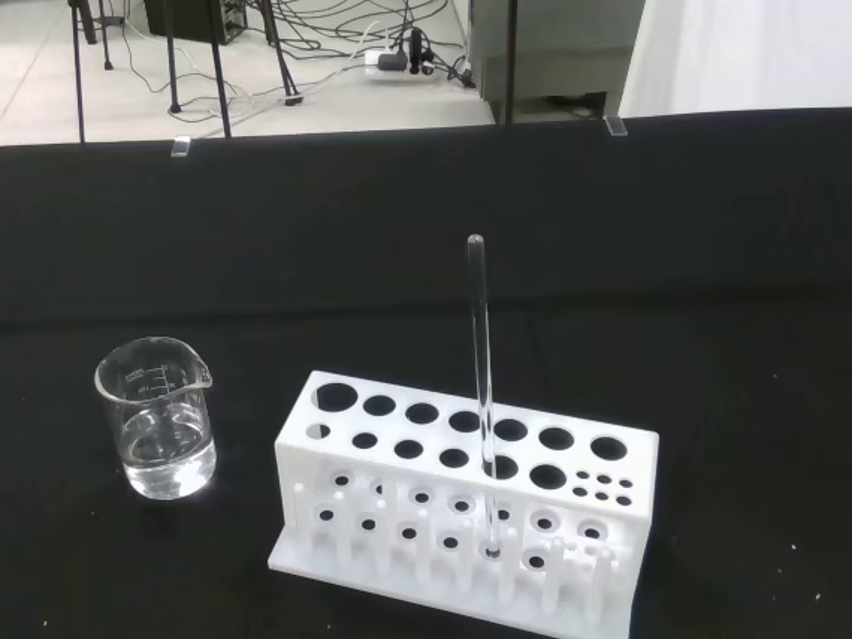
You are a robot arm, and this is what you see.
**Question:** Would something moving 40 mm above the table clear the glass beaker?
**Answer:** No.

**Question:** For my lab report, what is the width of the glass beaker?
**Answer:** About 62 mm.

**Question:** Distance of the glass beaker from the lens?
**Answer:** About 655 mm.

